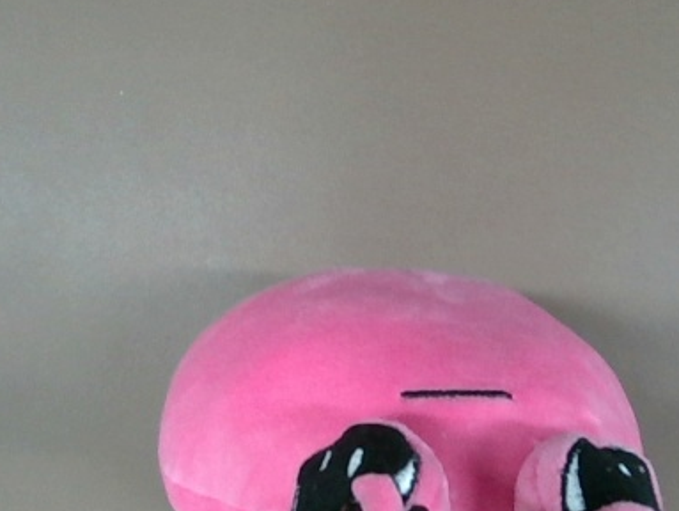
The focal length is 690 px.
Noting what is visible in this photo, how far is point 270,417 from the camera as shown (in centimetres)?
21.5

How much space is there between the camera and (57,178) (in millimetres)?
408

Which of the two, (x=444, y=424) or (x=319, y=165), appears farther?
(x=319, y=165)

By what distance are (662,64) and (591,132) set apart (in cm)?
5.7

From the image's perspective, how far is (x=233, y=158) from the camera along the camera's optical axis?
401 mm

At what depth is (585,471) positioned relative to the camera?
0.162m

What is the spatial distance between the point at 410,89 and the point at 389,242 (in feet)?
0.285

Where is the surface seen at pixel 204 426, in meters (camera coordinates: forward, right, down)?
(0.227, -0.043, 0.056)

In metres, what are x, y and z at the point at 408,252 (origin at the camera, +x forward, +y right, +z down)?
(0.394, 0.040, -0.001)

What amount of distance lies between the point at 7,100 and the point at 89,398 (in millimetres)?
171

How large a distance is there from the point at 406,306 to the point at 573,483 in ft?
0.294

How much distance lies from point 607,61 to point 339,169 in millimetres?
166

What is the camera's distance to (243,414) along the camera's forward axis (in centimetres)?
21.9

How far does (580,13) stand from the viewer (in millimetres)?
389

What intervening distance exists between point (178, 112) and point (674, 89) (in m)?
0.283

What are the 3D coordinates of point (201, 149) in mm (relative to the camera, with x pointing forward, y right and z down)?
(403, -76, -58)

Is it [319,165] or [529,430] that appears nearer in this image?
[529,430]

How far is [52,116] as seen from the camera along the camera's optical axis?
40.9 centimetres

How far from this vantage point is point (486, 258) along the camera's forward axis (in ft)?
1.280

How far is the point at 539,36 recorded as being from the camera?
1.282 ft

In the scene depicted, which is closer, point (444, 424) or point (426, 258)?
point (444, 424)
